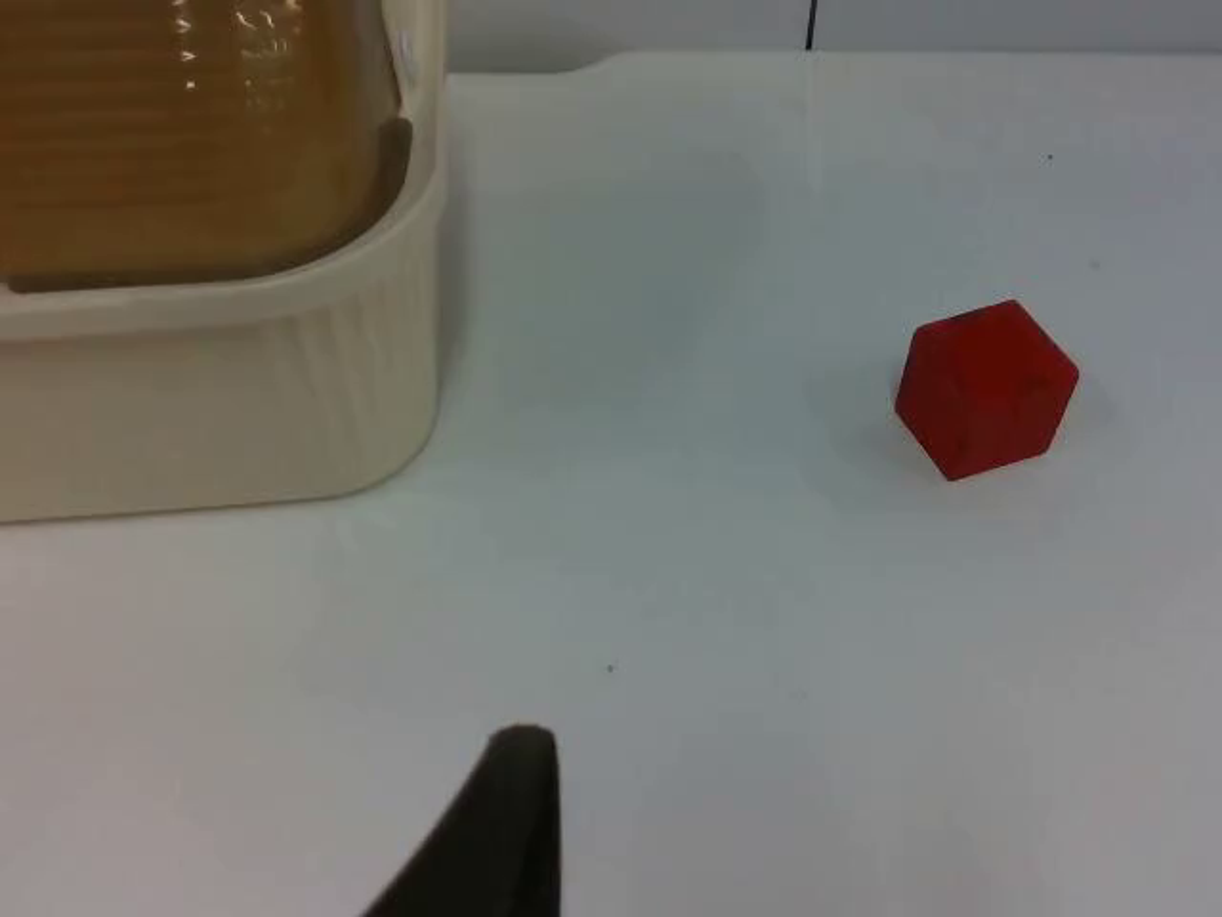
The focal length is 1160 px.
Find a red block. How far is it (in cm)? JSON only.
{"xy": [988, 388], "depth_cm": 47.6}
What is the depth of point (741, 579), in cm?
47.7
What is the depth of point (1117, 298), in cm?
58.9
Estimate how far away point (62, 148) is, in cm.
37.9
